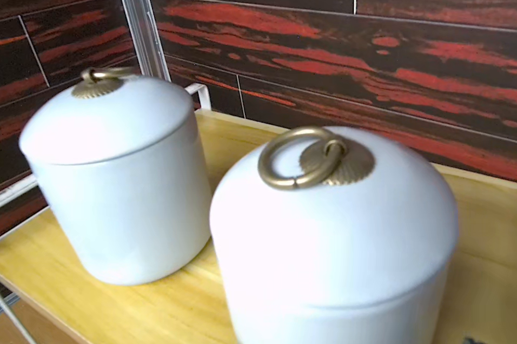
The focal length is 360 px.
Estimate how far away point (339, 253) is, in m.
0.090
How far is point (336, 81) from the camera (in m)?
0.507
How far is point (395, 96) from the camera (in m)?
0.465
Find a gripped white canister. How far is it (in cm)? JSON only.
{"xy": [113, 152], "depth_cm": 14.6}
